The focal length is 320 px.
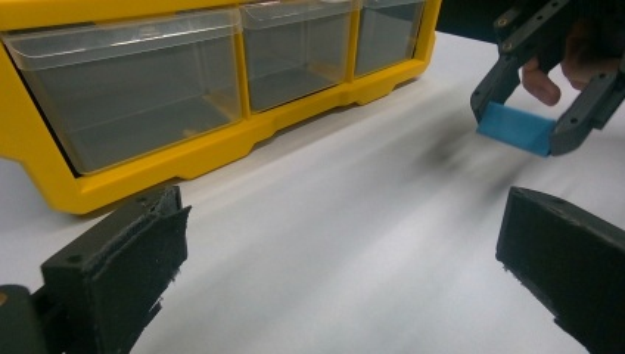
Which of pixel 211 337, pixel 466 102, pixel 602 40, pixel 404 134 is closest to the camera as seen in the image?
pixel 211 337

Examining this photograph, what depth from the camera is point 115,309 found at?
62 millimetres

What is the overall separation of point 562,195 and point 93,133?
0.32 metres

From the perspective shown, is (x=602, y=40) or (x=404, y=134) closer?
(x=602, y=40)

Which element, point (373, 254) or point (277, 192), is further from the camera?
point (277, 192)

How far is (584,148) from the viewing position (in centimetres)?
28.5

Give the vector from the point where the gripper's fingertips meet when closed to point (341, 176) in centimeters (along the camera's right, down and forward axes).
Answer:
(1.2, -0.8, 12.9)

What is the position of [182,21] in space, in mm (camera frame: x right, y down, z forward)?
(-73, -88, 179)

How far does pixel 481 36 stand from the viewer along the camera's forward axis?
580 mm

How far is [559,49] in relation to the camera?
0.22 m

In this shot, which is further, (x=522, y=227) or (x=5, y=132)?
(x=5, y=132)

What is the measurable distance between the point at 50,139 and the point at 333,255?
0.530 feet

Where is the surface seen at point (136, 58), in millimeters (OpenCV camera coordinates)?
(-99, -67, 178)

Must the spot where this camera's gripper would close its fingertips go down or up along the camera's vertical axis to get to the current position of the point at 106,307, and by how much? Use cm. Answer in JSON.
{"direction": "down", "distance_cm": 1.7}

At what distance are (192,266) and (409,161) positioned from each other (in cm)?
17.9

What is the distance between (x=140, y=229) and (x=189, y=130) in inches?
6.62

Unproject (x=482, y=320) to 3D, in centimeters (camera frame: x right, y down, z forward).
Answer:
(8.4, 7.1, 15.7)

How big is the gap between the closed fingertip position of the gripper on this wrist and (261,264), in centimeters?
8.7

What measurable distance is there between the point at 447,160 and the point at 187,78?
0.21 metres

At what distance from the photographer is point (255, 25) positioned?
0.21 m

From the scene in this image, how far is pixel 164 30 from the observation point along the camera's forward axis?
0.17 meters

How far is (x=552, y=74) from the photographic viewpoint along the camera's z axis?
41.7cm

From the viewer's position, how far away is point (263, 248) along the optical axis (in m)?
0.19

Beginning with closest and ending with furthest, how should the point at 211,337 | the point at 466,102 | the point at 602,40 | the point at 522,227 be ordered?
the point at 522,227 < the point at 211,337 < the point at 602,40 < the point at 466,102

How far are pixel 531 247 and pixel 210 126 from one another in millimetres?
215

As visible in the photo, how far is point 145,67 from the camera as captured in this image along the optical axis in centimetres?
18.4

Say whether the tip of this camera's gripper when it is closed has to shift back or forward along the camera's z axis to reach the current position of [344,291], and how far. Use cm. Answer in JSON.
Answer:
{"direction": "forward", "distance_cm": 5.4}
